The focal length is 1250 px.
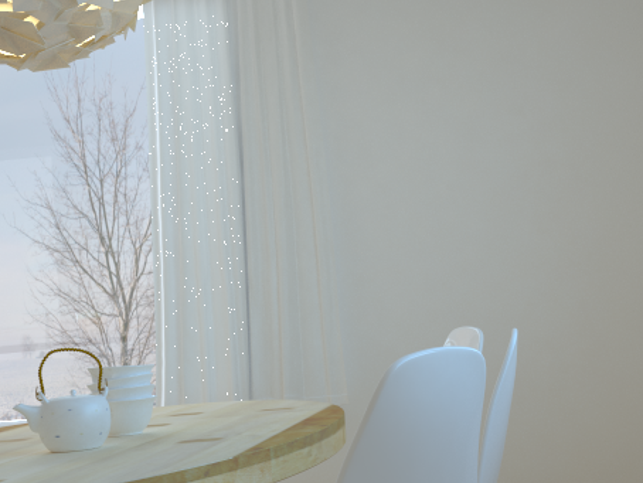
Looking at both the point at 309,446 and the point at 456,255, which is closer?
the point at 309,446

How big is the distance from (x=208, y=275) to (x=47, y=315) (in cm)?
77

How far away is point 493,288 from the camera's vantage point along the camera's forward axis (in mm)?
5051

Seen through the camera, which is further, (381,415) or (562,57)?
(562,57)

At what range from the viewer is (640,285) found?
16.3 feet

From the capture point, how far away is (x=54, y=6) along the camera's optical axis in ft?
9.17

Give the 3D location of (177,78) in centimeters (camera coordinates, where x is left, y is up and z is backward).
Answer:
(59, 67, -521)

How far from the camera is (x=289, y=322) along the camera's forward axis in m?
5.07

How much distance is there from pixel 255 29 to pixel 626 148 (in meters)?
1.60

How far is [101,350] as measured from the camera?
539 cm

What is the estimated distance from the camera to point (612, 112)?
501cm

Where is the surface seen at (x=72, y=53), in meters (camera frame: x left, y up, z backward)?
(0.58, 0.44, -2.98)

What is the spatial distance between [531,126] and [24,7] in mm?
2730

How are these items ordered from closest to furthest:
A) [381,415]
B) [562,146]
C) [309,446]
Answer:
[381,415] → [309,446] → [562,146]

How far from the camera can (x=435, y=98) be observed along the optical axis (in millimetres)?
5125

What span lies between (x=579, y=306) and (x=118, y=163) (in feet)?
6.67

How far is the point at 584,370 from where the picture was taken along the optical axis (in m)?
4.98

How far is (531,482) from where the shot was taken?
4988mm

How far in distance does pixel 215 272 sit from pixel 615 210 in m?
1.63

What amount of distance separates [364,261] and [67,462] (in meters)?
2.81

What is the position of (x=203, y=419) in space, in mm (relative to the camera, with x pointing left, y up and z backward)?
(294, -448, -3231)

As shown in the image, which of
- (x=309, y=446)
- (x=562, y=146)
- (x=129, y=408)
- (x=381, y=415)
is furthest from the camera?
(x=562, y=146)
